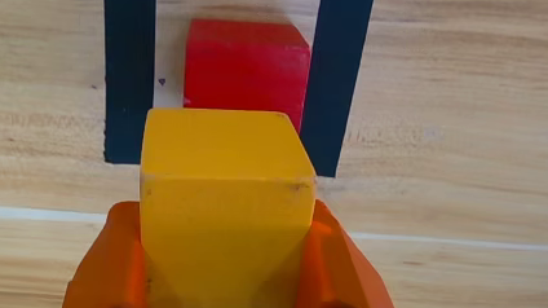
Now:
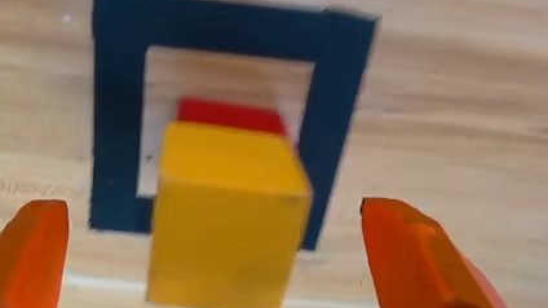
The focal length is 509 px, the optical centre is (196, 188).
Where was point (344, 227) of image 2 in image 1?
[364, 149]
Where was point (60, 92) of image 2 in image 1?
[71, 16]
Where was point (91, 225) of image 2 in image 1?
[106, 159]
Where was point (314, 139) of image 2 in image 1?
[329, 54]
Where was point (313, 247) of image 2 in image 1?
[332, 174]
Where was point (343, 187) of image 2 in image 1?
[361, 106]
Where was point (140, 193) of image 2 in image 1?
hidden
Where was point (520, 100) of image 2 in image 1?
[540, 1]
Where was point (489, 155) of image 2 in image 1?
[509, 64]
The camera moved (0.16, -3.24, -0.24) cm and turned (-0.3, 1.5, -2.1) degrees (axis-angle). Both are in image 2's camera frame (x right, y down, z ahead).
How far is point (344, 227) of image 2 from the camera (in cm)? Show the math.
Same point in image 1: (364, 149)
Lens distortion: small
With the camera's turn undone = (364, 149) rotated by (0.3, -1.5, 2.1) degrees = (351, 153)
Shift in y = 153 - 227 = -74 px
Pixels from centre = 153 - 188 = -35 px
Depth = (focal length * move down - pixels from centre * move ahead) / shift = (509 * (-3.24) - (-35) * (-0.24)) / (-74) = (-1649.16 - 8.4) / (-74) = -1657.56 / (-74) = 22.4 cm
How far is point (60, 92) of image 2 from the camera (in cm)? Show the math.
Same point in image 1: (71, 16)
Lens distortion: small
With the camera's turn undone = (71, 16) rotated by (0.3, -1.5, 2.1) degrees = (63, 7)
Shift in y = 7 - 92 = -85 px
Pixels from centre = 7 - 188 = -181 px
Depth = (focal length * move down - pixels from centre * move ahead) / shift = (509 * (-3.24) - (-181) * (-0.24)) / (-85) = (-1649.16 - 43.44) / (-85) = -1692.6 / (-85) = 19.9 cm
